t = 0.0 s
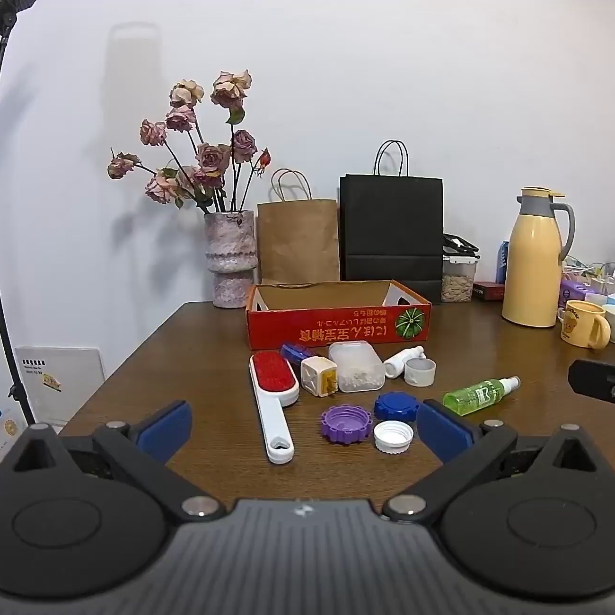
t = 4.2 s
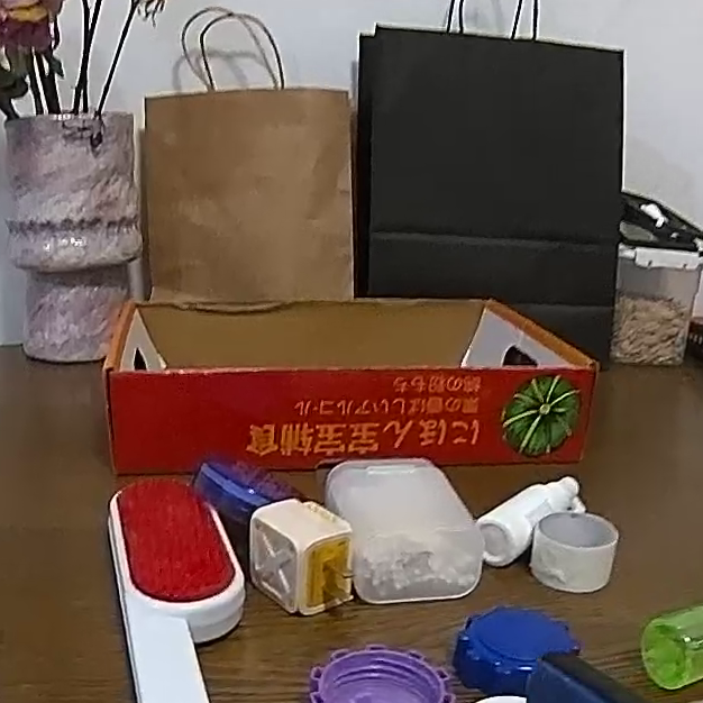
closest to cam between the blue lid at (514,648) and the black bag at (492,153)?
the blue lid

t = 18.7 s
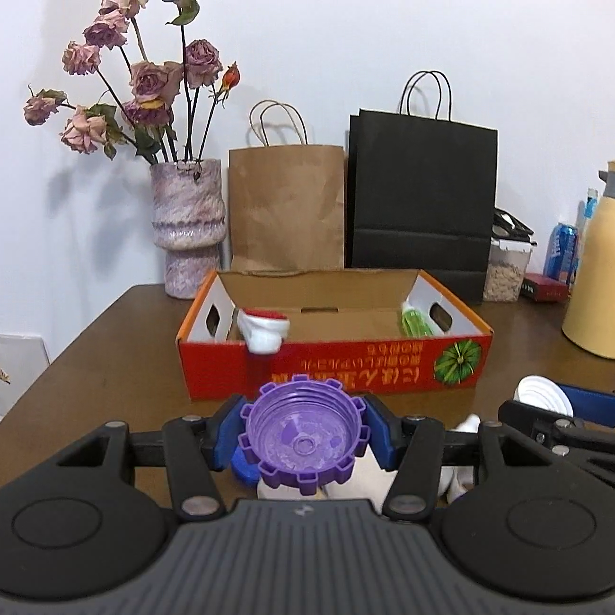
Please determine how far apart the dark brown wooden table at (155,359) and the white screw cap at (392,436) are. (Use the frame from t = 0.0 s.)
43.0 cm

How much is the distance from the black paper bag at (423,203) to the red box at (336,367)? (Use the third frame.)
35.8 cm

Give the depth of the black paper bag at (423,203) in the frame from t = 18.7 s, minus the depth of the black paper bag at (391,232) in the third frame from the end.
-29.7 cm

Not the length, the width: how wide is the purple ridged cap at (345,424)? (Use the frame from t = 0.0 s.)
5.5 cm

